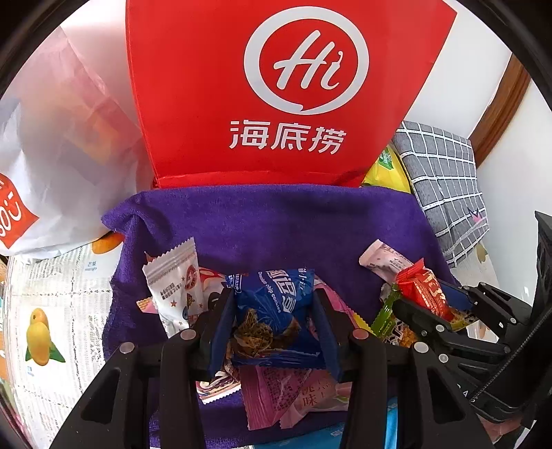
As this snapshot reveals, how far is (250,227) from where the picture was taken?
0.667ft

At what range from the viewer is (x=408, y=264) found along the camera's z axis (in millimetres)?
187

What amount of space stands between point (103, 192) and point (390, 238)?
30.4cm

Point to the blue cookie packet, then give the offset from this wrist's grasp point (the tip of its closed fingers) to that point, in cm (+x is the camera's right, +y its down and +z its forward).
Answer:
(276,311), offset (0.3, 0.2, -2.7)

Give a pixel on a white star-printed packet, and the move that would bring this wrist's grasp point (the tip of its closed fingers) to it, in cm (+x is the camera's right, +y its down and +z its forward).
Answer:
[174,280], offset (-4.4, -1.6, -4.3)

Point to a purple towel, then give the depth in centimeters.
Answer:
(276,225), 21.0 centimeters

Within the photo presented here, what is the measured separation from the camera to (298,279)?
11.3cm

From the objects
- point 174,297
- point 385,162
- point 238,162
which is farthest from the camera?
point 385,162

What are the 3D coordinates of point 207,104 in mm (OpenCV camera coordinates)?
(-42, -88, 114)

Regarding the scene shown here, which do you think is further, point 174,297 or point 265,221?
point 265,221

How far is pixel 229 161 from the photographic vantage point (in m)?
0.17

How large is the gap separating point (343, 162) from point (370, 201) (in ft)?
0.22

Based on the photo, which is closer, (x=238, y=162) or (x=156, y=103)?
(x=156, y=103)

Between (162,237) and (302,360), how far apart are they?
152 millimetres

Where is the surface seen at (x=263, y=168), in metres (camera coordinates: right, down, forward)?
(-0.007, -0.062, 0.180)

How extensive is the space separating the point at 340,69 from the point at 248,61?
60mm

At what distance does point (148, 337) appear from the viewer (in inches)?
4.75

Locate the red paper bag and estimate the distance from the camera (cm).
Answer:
[283, 97], 12.0 cm

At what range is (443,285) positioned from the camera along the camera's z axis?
5.57 inches

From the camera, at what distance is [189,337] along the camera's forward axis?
7.2 cm

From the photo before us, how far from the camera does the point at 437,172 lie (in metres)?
0.26
